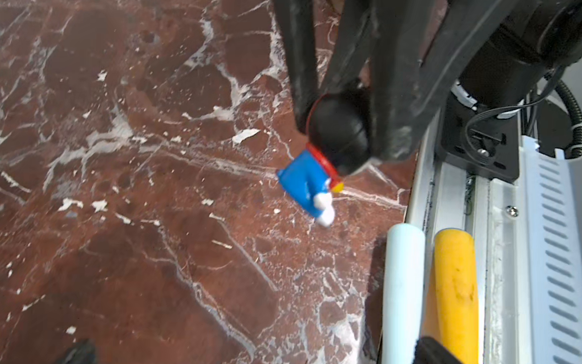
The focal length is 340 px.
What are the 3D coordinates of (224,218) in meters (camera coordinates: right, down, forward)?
(-0.052, 0.026, 0.262)

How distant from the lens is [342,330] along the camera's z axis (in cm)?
23.4

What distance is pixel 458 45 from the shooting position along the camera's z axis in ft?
0.343

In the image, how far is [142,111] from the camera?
305 millimetres

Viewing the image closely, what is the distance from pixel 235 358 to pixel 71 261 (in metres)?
0.128

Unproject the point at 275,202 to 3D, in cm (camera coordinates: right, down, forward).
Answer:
(-1.4, 1.5, 27.7)

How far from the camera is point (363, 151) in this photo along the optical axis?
108 mm

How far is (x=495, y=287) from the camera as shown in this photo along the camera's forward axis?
26.8cm

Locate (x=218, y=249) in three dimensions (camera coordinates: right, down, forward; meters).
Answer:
(-0.054, 0.046, 0.248)

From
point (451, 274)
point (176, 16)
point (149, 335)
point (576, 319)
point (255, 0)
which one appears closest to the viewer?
point (149, 335)

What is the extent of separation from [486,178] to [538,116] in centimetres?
12.4

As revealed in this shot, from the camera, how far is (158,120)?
0.991 ft

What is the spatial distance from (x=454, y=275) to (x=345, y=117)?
0.177 meters

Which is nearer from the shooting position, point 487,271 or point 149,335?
point 149,335

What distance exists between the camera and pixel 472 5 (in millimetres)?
105

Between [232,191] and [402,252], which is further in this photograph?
[232,191]

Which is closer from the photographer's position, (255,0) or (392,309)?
(392,309)

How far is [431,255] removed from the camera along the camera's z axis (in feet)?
0.898

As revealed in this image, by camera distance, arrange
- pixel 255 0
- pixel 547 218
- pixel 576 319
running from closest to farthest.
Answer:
pixel 576 319
pixel 547 218
pixel 255 0

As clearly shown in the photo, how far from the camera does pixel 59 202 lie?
0.799 feet

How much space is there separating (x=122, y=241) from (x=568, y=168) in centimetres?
40.0

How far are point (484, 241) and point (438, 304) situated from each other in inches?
3.39

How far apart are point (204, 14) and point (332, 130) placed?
1.202 ft
